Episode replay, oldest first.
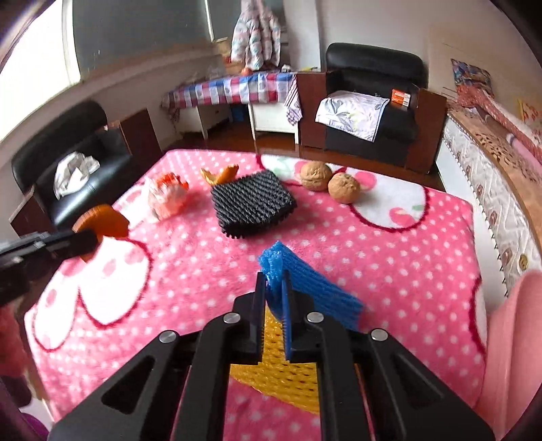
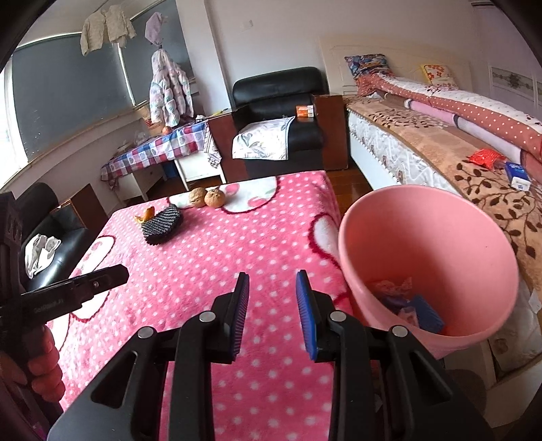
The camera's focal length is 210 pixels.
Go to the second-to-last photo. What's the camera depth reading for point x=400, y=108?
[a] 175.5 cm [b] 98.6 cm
b
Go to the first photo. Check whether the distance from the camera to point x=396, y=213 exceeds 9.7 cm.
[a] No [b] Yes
b
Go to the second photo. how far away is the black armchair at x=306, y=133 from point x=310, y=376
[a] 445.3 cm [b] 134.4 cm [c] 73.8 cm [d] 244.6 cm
b
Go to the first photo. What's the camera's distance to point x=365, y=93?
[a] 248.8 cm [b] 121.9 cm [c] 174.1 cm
b
